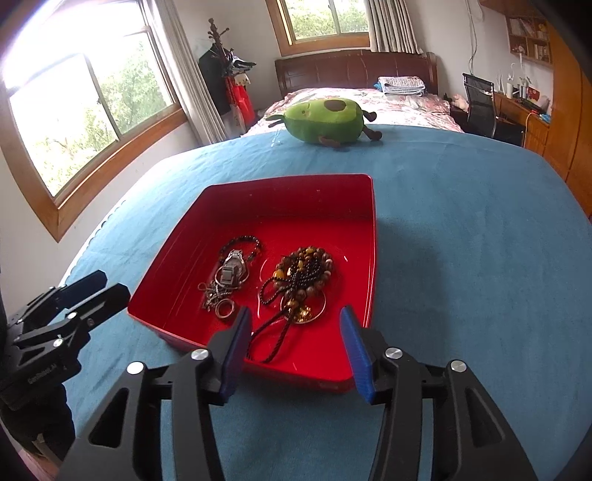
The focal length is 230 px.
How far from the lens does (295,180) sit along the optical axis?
29.2cm

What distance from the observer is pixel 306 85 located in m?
2.126

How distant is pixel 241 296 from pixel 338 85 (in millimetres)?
2678

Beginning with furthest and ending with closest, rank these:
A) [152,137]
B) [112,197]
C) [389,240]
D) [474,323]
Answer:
1. [152,137]
2. [112,197]
3. [389,240]
4. [474,323]

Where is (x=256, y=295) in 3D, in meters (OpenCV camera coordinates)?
(-0.046, 0.051, 0.263)

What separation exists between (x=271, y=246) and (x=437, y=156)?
1.253 ft

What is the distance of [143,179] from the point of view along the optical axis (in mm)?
709

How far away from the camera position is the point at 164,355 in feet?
0.758

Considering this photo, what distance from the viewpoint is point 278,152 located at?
0.503m

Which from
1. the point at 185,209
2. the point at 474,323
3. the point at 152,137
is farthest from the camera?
the point at 152,137

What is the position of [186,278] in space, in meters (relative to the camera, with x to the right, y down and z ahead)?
(-0.157, 0.037, 0.301)

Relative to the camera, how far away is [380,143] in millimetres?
443

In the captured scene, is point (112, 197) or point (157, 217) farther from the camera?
point (112, 197)

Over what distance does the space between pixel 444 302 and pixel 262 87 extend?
9.806ft

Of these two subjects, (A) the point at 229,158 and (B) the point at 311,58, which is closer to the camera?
(A) the point at 229,158

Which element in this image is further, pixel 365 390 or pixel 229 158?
pixel 229 158

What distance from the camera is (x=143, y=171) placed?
1.341 metres

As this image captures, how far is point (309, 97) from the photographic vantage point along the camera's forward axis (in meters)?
1.888

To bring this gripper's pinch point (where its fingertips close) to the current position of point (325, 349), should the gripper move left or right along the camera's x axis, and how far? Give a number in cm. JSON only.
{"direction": "right", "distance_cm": 2.8}

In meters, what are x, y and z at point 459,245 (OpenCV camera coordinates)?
(0.210, -0.009, 0.237)

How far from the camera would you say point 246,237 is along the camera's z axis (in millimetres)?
327

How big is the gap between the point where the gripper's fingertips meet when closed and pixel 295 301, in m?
0.101

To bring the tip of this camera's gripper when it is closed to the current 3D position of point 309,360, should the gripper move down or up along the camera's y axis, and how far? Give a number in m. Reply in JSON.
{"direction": "down", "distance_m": 0.067}

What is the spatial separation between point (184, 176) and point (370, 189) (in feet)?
1.776

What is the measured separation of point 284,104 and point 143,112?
139.9cm

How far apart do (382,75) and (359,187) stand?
2.542 m

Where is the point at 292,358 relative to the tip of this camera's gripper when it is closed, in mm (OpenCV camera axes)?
(-4, 67, 76)
